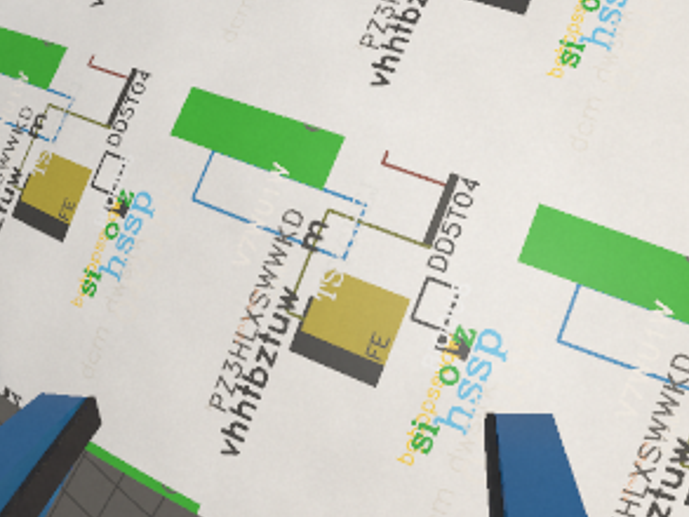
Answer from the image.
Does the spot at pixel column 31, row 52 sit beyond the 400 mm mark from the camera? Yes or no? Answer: no
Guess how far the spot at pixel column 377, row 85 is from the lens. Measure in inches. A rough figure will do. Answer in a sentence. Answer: Relative to the camera, the spot at pixel column 377, row 85 sits at a depth of 6 in.
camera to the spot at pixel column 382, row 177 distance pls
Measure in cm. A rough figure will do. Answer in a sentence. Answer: Relative to the camera, the spot at pixel column 382, row 177 sits at a depth of 16 cm.
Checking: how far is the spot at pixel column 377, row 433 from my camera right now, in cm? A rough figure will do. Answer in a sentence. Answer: The depth of the spot at pixel column 377, row 433 is 15 cm.
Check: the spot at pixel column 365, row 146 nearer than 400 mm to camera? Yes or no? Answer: yes
